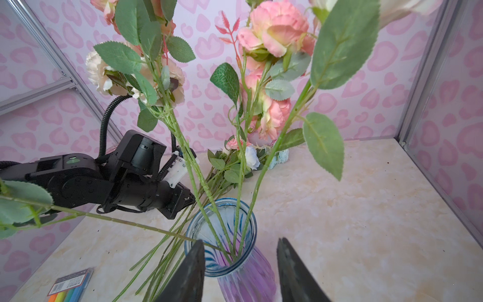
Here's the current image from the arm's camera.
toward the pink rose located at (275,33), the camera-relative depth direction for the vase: closer
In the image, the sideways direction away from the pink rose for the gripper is left.
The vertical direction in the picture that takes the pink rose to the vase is down.
